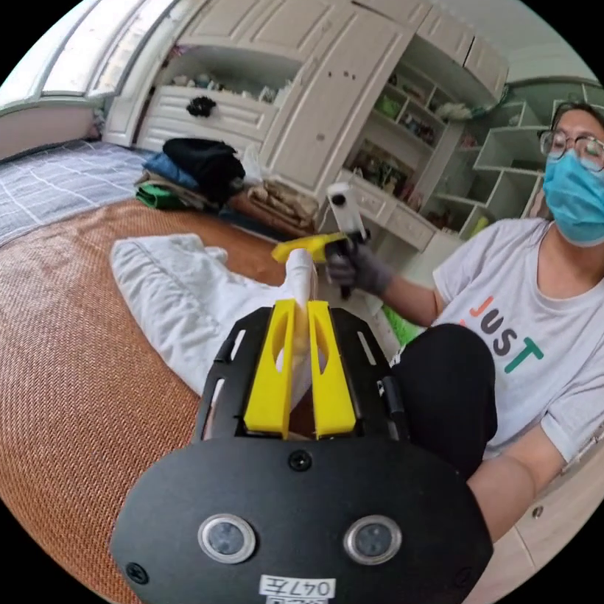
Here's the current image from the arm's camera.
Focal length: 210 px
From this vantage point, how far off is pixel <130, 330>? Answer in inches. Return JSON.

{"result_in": 15.5}

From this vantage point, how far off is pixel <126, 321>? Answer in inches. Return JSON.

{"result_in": 16.0}

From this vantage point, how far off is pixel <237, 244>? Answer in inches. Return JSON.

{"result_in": 41.3}

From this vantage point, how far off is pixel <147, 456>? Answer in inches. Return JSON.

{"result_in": 8.8}

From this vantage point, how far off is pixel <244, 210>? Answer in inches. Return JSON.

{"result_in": 46.1}

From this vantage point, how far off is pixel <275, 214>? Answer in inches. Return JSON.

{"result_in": 47.1}

